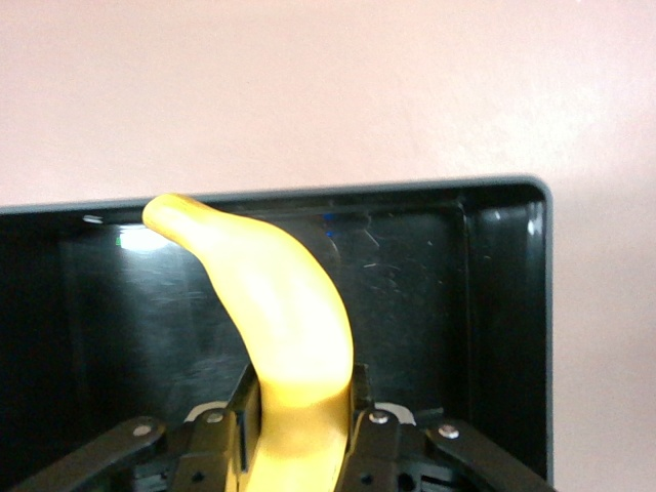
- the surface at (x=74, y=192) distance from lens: 29.4 centimetres.
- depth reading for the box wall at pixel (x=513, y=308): 23.9 centimetres.
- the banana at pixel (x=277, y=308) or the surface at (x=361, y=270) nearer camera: The banana at pixel (x=277, y=308).
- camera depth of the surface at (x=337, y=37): 28.1 centimetres.
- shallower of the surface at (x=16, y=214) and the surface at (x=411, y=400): The surface at (x=16, y=214).
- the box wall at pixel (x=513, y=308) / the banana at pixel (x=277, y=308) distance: 16.6 centimetres.
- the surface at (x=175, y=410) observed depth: 30.7 centimetres.
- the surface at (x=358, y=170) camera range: 28.8 centimetres.
